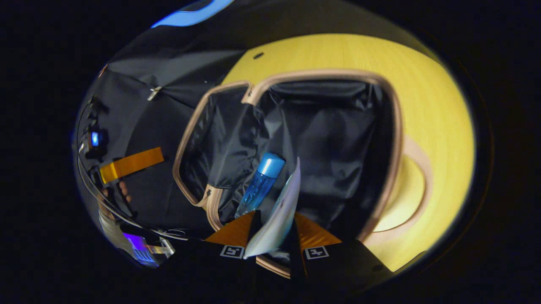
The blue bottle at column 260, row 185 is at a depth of 8.2 in.
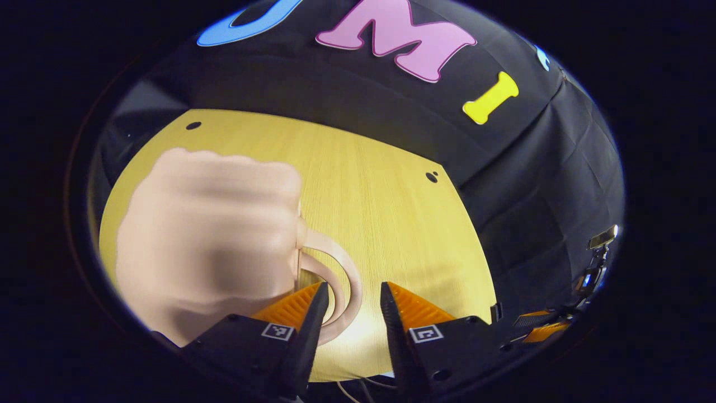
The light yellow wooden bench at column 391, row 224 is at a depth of 15.4 in.
